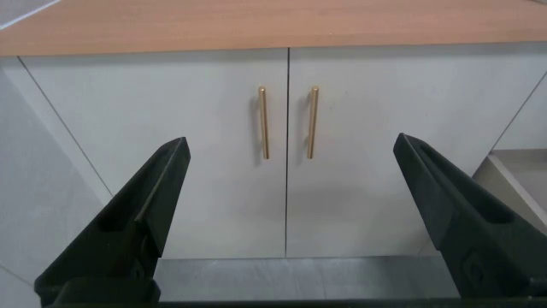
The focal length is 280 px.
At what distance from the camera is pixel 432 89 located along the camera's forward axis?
448 mm

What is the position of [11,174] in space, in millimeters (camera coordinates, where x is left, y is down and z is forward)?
(409, 26, 431)

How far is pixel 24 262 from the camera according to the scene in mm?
443

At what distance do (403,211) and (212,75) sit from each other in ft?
1.899

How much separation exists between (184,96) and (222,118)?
0.072 metres

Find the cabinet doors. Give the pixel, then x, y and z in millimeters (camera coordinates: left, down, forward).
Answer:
(286, 171), at (-28, 28, 583)

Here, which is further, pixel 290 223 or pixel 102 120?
pixel 290 223

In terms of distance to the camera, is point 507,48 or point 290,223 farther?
point 290,223

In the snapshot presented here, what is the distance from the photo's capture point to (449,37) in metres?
0.380

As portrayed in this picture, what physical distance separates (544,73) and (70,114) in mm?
770

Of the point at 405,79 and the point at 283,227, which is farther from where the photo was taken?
the point at 283,227

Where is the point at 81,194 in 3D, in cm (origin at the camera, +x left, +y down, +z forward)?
(40.2, 7.7, 57.9)

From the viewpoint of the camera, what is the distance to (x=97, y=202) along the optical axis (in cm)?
62.9

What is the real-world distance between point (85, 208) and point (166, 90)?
1.165ft

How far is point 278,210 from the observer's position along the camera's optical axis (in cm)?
68.6

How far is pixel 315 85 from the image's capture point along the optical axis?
0.435 meters

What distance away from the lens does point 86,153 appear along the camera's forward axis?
52.6cm

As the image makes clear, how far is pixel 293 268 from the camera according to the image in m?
0.966
